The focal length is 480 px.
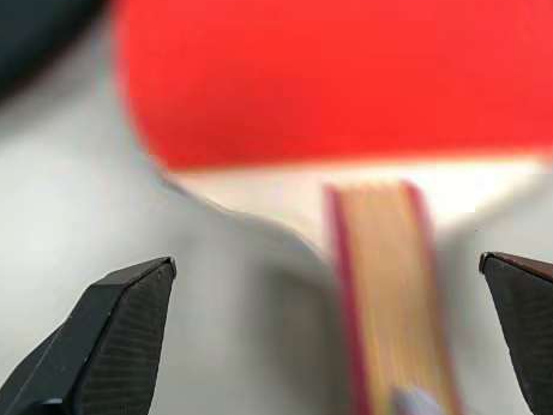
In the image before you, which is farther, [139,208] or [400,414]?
[139,208]

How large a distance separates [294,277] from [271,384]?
31mm

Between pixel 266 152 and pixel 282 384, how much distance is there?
0.217ft

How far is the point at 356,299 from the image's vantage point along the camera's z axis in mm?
116

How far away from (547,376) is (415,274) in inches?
1.78

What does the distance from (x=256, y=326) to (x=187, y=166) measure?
0.164 feet

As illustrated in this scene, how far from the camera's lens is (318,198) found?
0.447 feet

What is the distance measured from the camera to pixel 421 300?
118 millimetres

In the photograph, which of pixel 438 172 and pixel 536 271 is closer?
pixel 536 271

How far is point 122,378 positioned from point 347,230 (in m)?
0.072

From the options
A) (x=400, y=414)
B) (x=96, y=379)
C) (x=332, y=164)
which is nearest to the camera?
(x=96, y=379)

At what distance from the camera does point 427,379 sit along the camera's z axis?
0.108 metres

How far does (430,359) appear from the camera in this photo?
0.363 feet

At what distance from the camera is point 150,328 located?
89mm

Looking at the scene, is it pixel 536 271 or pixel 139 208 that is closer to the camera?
pixel 536 271

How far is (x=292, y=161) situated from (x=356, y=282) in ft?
0.141

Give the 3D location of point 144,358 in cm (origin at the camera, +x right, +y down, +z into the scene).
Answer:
(-2.4, 2.7, 8.4)

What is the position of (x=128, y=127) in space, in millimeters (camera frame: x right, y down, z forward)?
(-49, -26, 157)

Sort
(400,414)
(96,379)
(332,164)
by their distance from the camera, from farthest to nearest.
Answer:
(332,164)
(400,414)
(96,379)

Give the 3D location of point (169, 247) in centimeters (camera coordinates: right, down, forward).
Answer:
(-3.2, 1.2, 14.3)

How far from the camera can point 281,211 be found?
13.4 cm

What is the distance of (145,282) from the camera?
8.7cm

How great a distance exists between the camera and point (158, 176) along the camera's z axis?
151 millimetres
